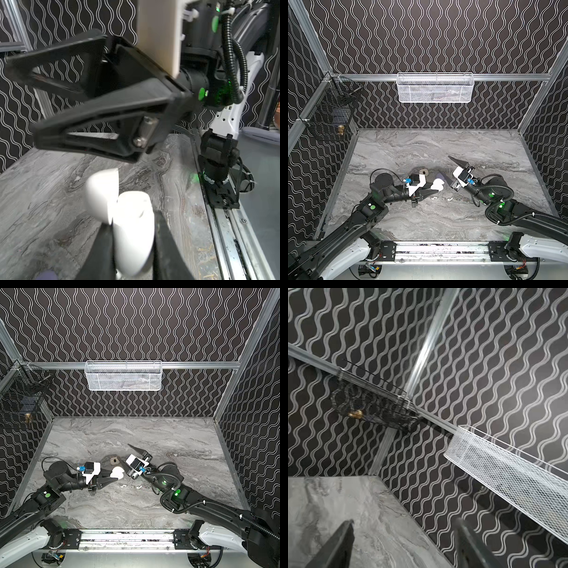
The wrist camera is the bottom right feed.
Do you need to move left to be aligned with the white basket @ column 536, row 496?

No.

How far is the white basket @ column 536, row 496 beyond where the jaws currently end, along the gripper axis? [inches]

About 8.6 in.

